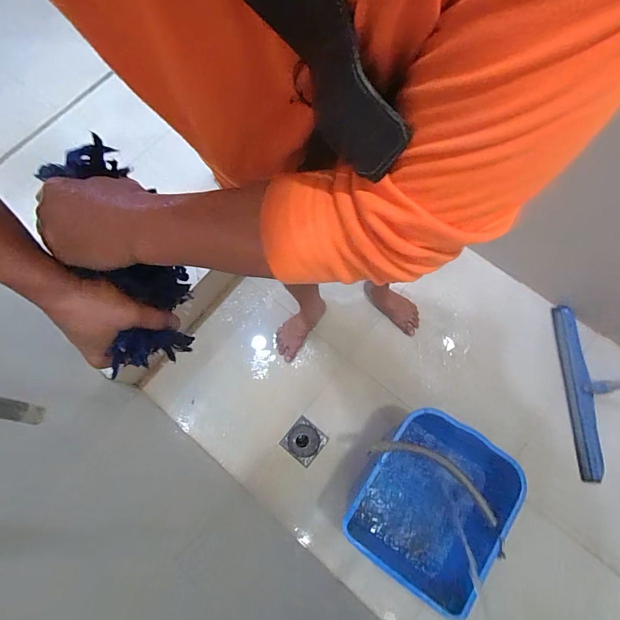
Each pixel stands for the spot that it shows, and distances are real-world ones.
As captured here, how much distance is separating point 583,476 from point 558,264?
2.065 feet

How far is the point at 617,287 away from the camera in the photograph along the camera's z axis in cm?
104.4

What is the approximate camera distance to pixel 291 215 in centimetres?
27.0

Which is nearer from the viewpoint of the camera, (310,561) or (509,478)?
(509,478)

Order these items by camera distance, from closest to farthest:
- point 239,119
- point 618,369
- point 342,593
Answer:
1. point 239,119
2. point 342,593
3. point 618,369

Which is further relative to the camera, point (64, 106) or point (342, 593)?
point (342, 593)

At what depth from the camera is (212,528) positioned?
3.320 ft

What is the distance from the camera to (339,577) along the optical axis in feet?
3.279

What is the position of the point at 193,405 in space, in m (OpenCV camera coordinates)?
(-0.376, 0.308, 1.201)

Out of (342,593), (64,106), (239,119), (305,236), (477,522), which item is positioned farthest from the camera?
(342,593)

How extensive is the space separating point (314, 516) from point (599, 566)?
2.537 feet

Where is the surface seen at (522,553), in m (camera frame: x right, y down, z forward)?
(0.606, 0.694, 1.061)

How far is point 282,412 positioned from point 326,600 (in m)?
0.497

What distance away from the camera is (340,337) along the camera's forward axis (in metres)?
1.269

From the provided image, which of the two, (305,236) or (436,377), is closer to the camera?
(305,236)

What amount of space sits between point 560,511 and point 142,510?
1.164 meters

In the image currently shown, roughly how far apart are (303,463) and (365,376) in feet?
1.106

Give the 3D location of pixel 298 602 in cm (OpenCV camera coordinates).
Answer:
(-3.0, 74.8, 94.9)

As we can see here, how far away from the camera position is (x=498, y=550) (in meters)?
0.799

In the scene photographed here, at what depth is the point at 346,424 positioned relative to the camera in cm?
118.5

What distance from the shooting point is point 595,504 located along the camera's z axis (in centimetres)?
107.0

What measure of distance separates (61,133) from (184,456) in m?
0.947

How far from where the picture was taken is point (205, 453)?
1120 mm
